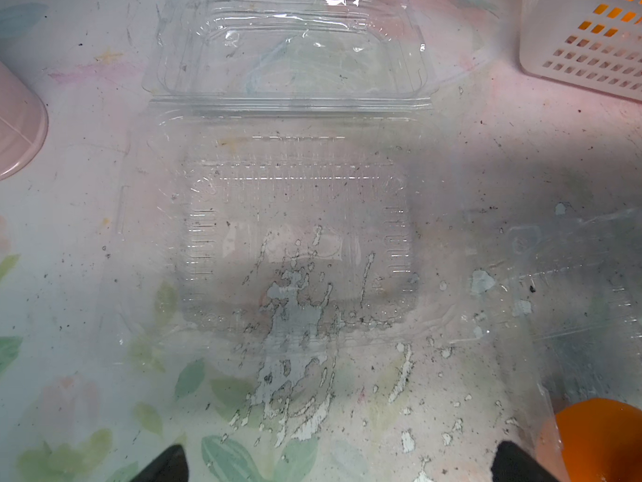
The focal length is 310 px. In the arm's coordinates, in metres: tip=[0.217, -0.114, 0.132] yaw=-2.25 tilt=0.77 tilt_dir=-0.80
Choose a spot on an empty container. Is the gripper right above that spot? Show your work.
Empty container: pixel (291, 242)
Spot straight below the gripper: (320, 403)
Offset right in the picture ~ -0.025 m
Offset up in the picture ~ 0.110 m
Picture right, in the arm's axes = (cos(yaw), sin(yaw)) = (cos(-2.25), sin(-2.25)) = (-0.628, -0.778)
Picture up, in the arm's axes = (-sin(yaw), cos(yaw)) = (0.778, -0.628)
Move = offset right * picture right + offset up * picture up = -0.025 * (-0.628, -0.778) + 0.110 * (0.778, -0.628) = (0.101, -0.050) m
Target = tip + move = (0.217, -0.114) + (0.101, -0.050) = (0.318, -0.164) m
Length of the move = sqrt(0.101**2 + (-0.050)**2) = 0.113 m
Lined up (within 0.02 m)? 0.113 >= 0.02, so no
